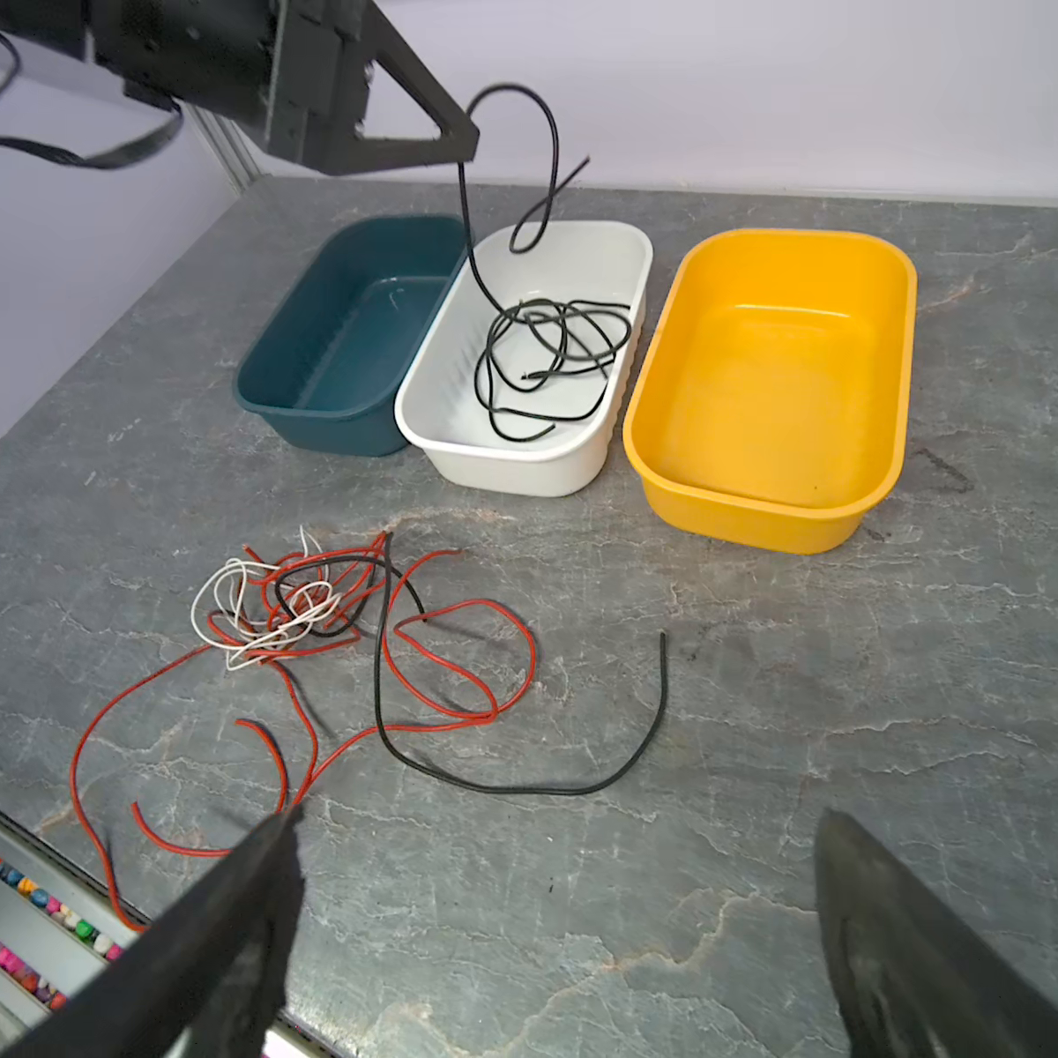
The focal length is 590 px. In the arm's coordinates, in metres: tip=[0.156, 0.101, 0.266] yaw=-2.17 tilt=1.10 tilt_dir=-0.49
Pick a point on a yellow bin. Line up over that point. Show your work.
Yellow bin: pixel (771, 391)
Where the gripper would land: (650, 925)
Offset right in the picture ≈ 0.125 m
Offset up in the picture ≈ 0.321 m
Picture right, in the arm's axes = (cos(yaw), sin(yaw)) = (cos(-2.17), sin(-2.17)) = (-0.564, -0.826)
Picture up, in the arm's axes = (-sin(yaw), cos(yaw)) = (0.826, -0.564)
Move = offset right × picture right + offset up × picture up = 0.125 × (-0.564, -0.826) + 0.321 × (0.826, -0.564) = (0.195, -0.284) m
Goal = tip + move = (0.156, 0.101) + (0.195, -0.284) = (0.351, -0.183) m
Distance to move = √(0.195² + (-0.284)²) = 0.345 m
Already lined up (within 0.02 m)? 0.345 ≥ 0.02, so no
